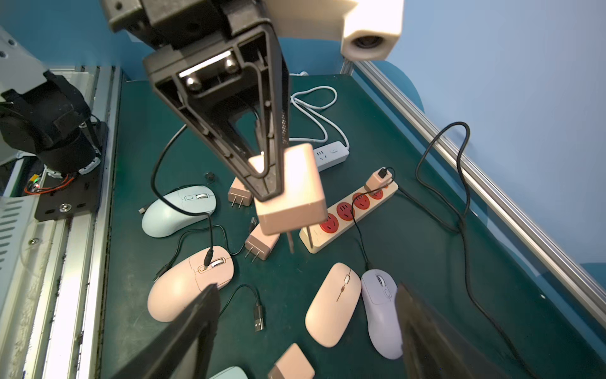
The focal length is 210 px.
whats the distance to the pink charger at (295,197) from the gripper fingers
approx. 6 centimetres

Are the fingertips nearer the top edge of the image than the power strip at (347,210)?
no

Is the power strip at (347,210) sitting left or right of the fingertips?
right

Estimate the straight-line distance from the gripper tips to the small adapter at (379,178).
approx. 39 centimetres

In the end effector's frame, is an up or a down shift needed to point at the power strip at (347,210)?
down

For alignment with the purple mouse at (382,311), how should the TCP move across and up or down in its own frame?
12 centimetres right, then 23 centimetres down

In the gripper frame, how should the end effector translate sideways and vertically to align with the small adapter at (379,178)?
16 centimetres right, then 11 centimetres down

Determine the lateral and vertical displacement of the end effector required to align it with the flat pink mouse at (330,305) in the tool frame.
4 centimetres right, then 21 centimetres down

